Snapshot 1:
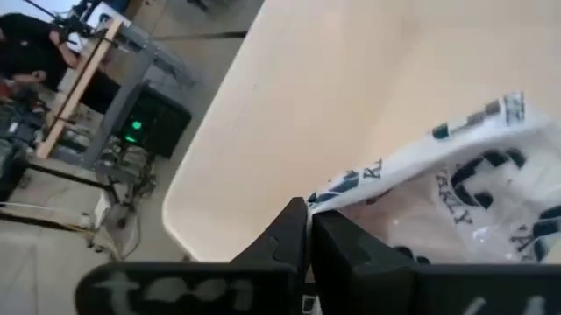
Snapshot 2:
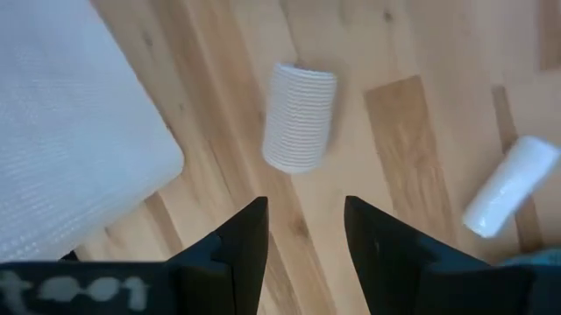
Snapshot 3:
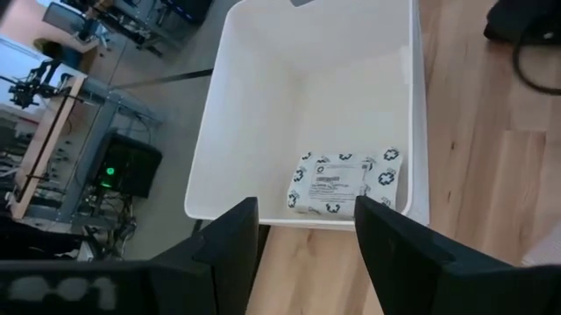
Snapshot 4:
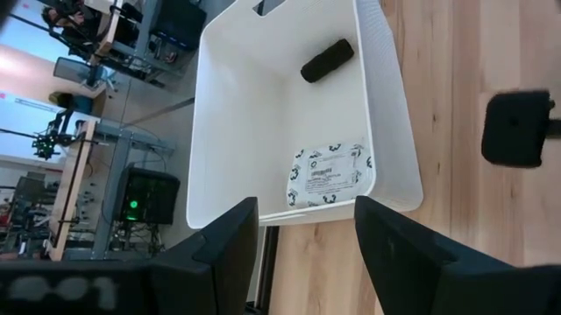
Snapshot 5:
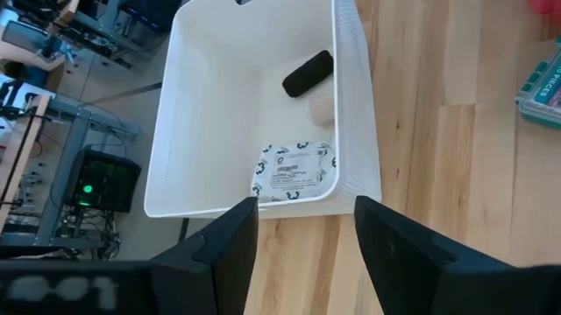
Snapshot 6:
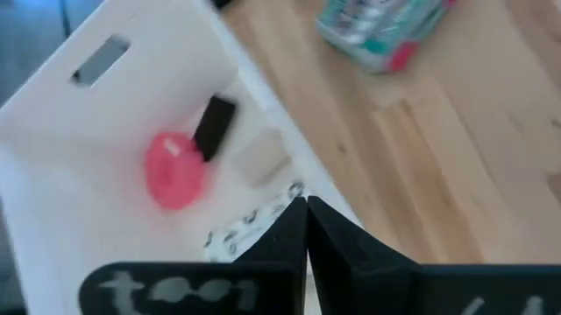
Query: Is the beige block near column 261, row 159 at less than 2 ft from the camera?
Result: Yep
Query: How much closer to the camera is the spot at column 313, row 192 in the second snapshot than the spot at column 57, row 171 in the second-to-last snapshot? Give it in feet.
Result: 6.7 ft
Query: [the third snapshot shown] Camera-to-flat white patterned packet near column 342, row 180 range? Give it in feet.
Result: 1.5 ft
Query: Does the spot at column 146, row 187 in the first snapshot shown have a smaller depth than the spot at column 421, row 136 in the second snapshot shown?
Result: Nope
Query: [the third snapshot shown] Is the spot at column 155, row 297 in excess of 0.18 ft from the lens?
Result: Nope
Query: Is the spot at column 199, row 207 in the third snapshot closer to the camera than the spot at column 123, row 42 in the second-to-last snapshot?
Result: Yep
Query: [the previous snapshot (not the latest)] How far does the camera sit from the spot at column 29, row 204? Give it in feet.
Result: 7.7 ft
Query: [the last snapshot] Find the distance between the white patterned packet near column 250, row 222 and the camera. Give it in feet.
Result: 1.3 ft
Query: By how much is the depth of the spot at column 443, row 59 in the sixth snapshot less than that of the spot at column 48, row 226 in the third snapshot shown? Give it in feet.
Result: 6.6 ft
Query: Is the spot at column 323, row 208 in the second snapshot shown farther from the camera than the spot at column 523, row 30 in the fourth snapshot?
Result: Nope
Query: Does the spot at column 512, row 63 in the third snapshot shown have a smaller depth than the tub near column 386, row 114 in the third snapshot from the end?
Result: Nope
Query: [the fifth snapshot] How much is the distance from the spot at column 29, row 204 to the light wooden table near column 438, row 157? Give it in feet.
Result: 10.0 ft
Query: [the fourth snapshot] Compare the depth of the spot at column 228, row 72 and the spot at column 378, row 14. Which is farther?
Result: The spot at column 228, row 72
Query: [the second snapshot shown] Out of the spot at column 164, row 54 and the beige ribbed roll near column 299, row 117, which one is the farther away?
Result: The spot at column 164, row 54
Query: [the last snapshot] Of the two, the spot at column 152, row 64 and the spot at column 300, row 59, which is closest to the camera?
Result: The spot at column 152, row 64
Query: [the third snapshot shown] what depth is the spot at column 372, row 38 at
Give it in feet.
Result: 1.7 ft
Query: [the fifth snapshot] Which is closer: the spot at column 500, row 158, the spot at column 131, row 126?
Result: The spot at column 500, row 158
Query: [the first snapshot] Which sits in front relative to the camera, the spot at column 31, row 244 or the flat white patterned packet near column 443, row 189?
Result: The flat white patterned packet near column 443, row 189
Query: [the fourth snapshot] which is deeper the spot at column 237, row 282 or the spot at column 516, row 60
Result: The spot at column 516, row 60
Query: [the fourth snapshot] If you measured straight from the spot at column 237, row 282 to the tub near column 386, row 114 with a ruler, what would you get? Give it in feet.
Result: 1.0 ft
